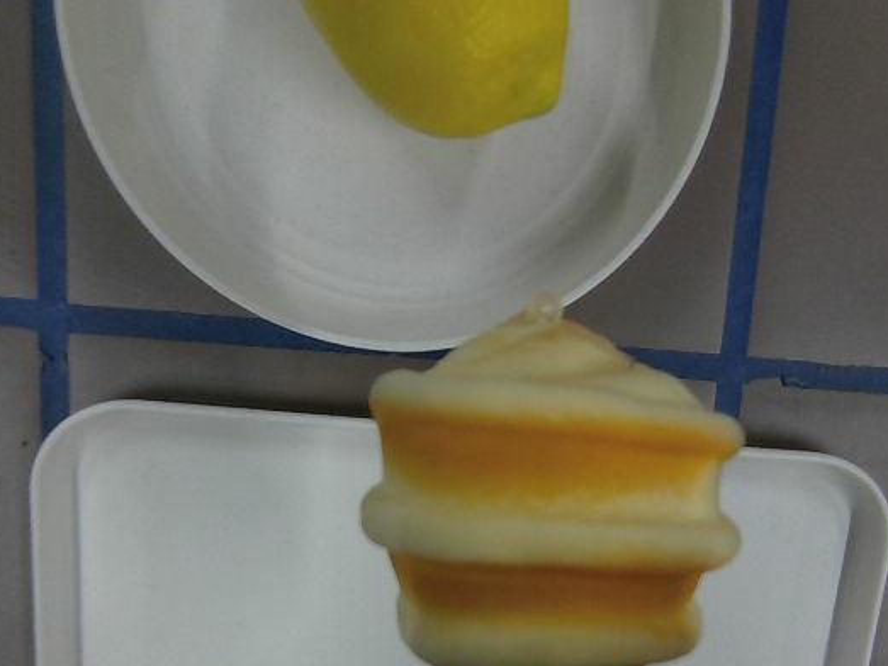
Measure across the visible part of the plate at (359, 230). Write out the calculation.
Actual span ≈ 17.4 cm
Edges: (109, 174), (686, 174)
Span in the image = 686 − 109 = 577 px
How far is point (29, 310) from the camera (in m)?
0.270
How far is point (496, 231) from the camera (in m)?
0.268
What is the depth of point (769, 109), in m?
0.269
